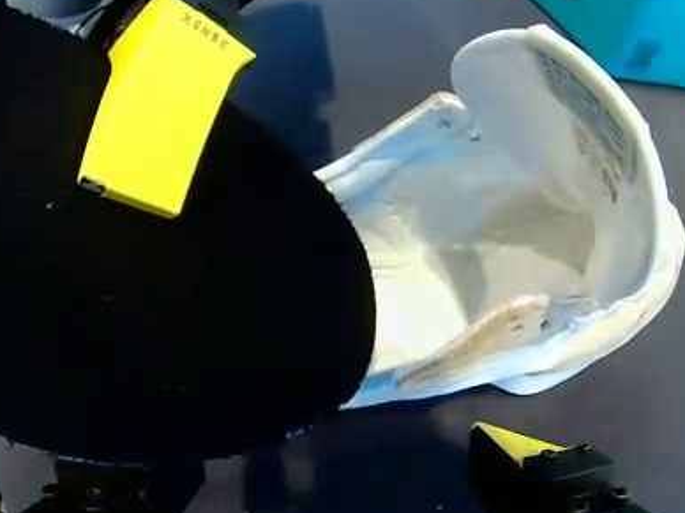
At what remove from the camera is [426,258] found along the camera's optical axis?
0.599 feet

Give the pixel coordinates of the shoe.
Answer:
[542,231]

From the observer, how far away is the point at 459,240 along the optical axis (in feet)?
0.586

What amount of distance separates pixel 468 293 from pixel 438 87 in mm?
186

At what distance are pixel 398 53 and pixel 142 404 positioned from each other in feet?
1.098

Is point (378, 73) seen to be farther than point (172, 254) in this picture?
Yes

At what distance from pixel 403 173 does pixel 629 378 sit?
7.59 inches

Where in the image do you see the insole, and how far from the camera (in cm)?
(67, 267), 4.5 cm

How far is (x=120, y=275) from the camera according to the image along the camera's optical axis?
2.09 inches

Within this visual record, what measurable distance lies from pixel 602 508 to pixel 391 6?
0.435 metres

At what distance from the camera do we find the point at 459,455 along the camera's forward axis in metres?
0.172

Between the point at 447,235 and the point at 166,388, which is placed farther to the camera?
the point at 447,235

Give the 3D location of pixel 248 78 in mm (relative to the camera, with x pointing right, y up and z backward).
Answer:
(-84, 164, -303)

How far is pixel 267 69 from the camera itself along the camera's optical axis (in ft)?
1.001

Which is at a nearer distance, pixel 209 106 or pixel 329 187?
pixel 209 106

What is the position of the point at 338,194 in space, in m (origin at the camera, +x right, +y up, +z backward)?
(-0.002, 0.025, -0.149)

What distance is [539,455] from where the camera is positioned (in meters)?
0.067

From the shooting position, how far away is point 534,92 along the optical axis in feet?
0.275

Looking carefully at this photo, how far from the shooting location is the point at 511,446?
7.8 centimetres
